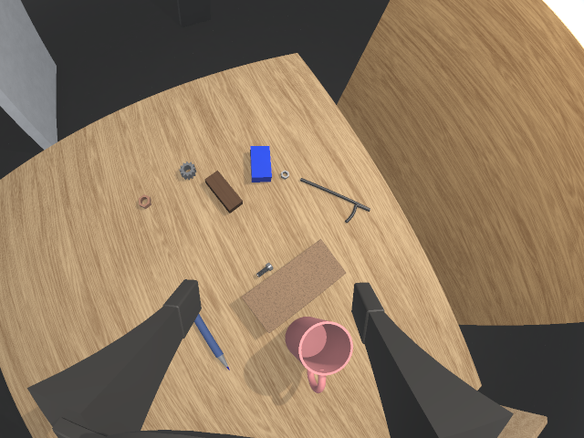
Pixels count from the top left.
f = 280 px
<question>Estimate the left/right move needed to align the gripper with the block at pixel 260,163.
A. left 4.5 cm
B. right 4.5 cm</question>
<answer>A.</answer>
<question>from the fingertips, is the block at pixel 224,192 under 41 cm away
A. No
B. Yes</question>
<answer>B.</answer>
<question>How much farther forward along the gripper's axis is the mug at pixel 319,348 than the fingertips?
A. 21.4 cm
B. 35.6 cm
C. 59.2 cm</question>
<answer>A.</answer>
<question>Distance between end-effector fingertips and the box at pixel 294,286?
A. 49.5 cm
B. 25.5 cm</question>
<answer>B.</answer>
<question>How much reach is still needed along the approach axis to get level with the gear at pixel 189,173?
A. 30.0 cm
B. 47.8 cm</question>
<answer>A.</answer>
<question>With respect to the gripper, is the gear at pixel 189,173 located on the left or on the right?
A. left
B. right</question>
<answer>A.</answer>
